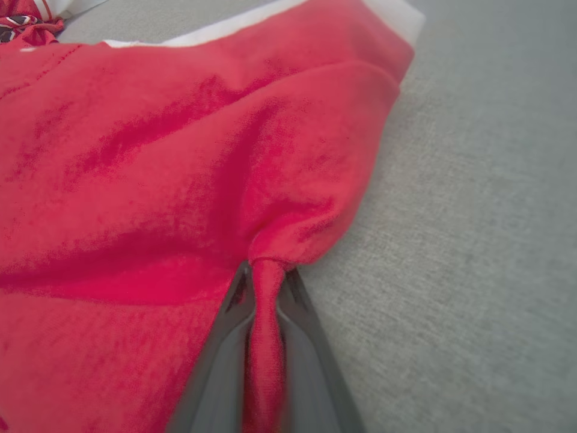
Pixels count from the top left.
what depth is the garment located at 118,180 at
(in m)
0.10 m.
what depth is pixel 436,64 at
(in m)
0.14 m.
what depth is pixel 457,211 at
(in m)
0.10 m.
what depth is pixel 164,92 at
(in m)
0.10 m.
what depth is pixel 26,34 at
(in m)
0.29 m.
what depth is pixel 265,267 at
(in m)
0.08 m.
